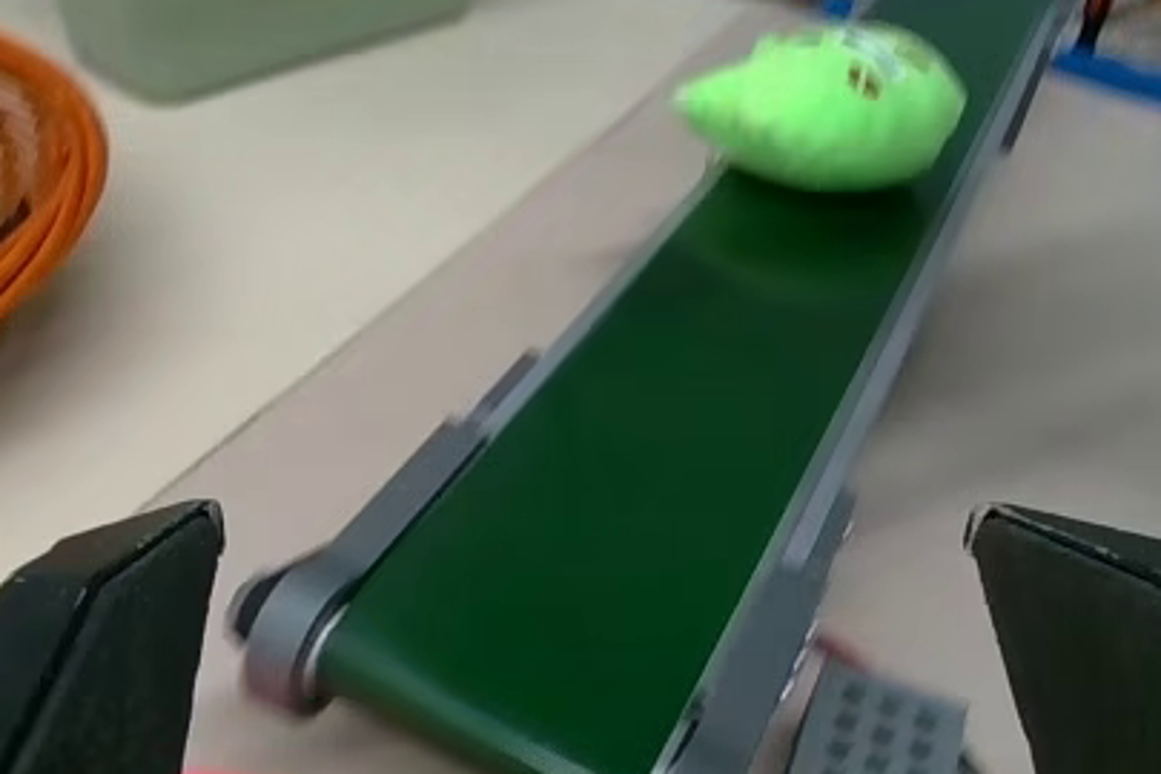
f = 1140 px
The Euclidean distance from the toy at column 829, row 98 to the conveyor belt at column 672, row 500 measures 7.2 in.
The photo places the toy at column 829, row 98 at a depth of 15.3 in.
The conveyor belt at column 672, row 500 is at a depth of 11.4 in.
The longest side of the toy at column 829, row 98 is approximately 4.2 in.
